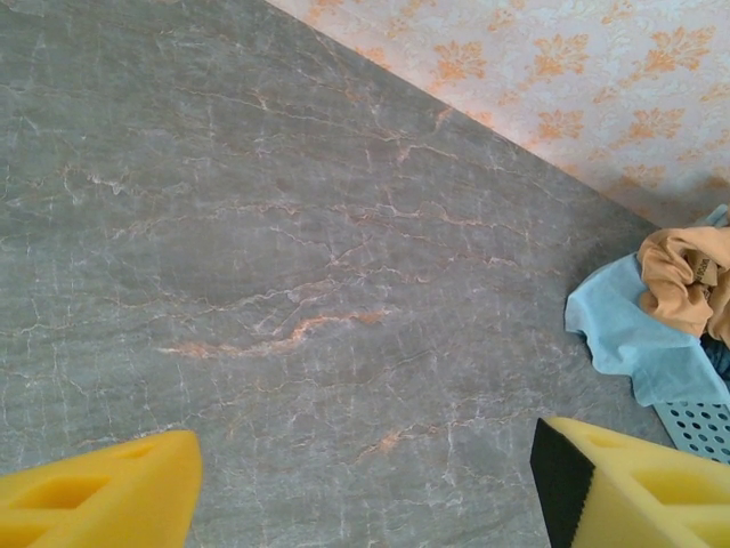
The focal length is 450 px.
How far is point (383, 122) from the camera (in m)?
0.429
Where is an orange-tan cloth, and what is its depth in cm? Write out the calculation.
Location: (686, 262)
Edge pixels: (683, 228), (683, 331)
Span in the image = 331 − 228 = 103 px
Actual span ≈ 9.9 cm
Distance from the camera = focal length × actual span ÷ span in the image = 450 × 9.9 ÷ 103 = 43.3 cm
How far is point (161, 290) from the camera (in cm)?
30.5
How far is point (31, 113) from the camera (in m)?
0.293
